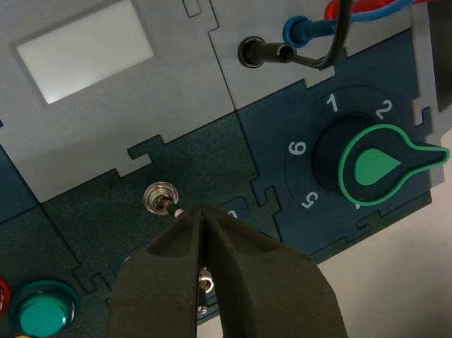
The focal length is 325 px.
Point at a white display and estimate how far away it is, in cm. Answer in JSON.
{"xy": [84, 48], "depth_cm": 13.0}
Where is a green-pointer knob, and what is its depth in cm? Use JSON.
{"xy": [380, 167], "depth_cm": 15.6}
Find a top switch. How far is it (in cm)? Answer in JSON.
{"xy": [158, 198], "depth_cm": 15.6}
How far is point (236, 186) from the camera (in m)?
0.165
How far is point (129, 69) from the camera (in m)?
0.136
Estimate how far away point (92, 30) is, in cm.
12.8
